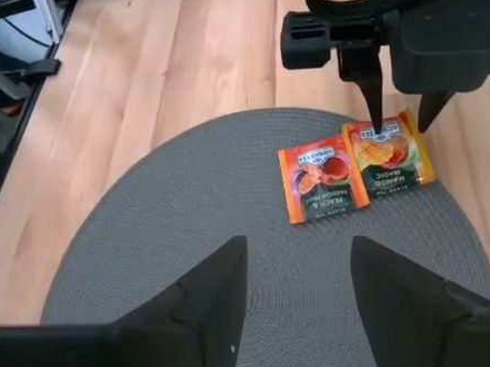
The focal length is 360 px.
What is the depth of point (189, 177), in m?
0.35
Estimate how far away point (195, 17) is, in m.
0.47
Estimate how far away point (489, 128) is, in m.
0.30
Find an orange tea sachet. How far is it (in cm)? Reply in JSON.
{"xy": [325, 191], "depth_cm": 30.2}
